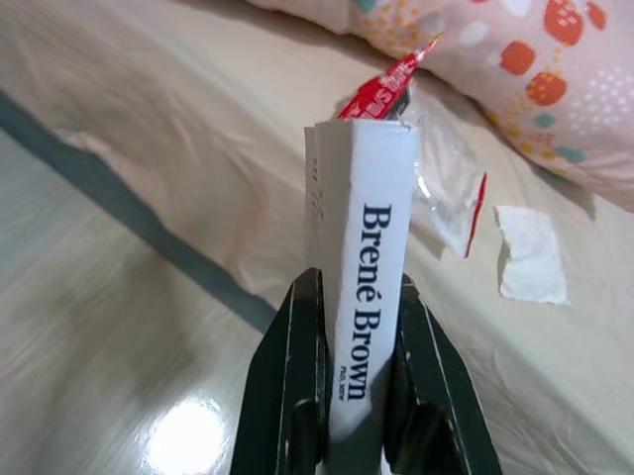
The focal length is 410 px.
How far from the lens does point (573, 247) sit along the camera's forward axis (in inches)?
16.56

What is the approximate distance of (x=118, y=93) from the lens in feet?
1.291

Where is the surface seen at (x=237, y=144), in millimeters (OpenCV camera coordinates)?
(-75, -83, 359)

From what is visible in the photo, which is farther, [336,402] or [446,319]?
[446,319]

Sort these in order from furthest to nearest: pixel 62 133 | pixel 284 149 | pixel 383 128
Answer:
pixel 62 133 > pixel 284 149 > pixel 383 128

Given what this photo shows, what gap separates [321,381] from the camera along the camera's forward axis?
68 millimetres

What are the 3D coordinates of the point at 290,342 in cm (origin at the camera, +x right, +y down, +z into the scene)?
(-0.6, 1.9, 7.3)

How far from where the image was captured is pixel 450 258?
1.153ft

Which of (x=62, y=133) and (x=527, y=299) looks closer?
(x=527, y=299)

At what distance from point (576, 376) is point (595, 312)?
3.07 inches

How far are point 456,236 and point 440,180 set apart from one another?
0.169 ft

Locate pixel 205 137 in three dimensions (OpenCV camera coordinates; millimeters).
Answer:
(-107, -94, 372)

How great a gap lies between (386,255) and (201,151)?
35.5 cm

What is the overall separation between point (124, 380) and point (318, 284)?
0.624 m

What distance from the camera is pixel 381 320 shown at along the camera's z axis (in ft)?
0.230

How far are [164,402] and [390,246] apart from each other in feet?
2.104

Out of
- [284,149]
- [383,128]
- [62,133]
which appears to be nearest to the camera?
[383,128]

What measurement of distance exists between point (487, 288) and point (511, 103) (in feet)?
0.600

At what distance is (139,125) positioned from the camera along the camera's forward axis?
410mm

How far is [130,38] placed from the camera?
1.141 feet

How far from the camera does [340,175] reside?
0.070 meters

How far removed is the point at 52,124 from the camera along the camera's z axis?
0.497m

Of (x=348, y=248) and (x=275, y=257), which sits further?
(x=275, y=257)
